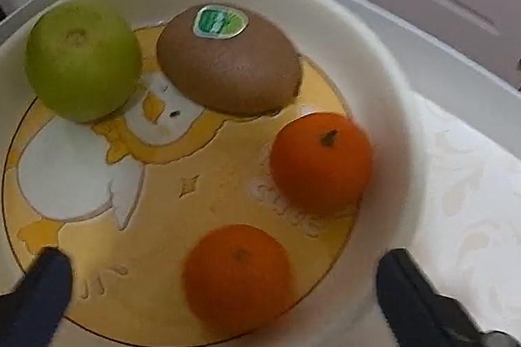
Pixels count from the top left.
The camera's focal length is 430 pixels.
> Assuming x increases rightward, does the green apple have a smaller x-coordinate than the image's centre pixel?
yes
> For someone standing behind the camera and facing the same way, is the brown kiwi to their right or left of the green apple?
right
